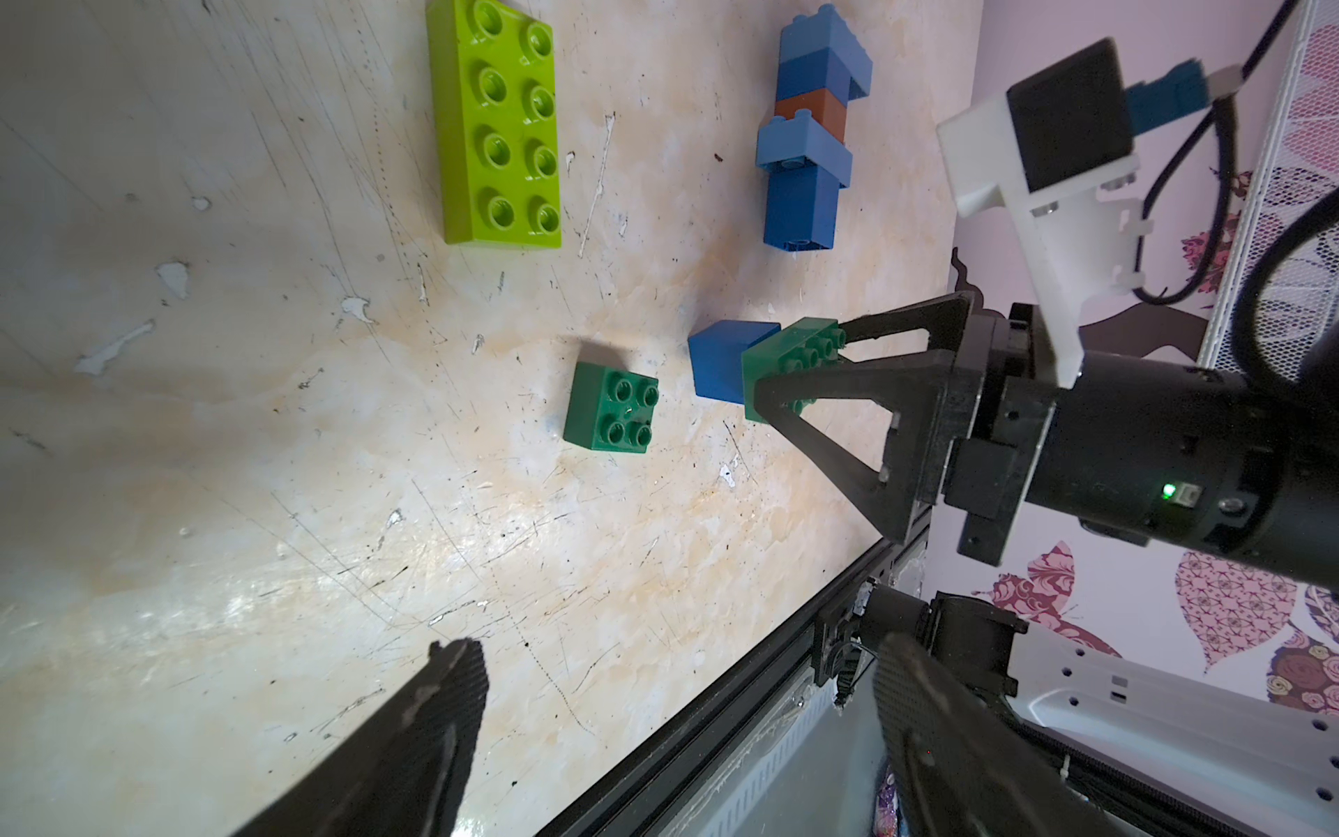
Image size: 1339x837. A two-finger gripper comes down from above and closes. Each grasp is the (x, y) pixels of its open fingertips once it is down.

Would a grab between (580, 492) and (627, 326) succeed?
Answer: Yes

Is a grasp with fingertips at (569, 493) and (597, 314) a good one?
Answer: Yes

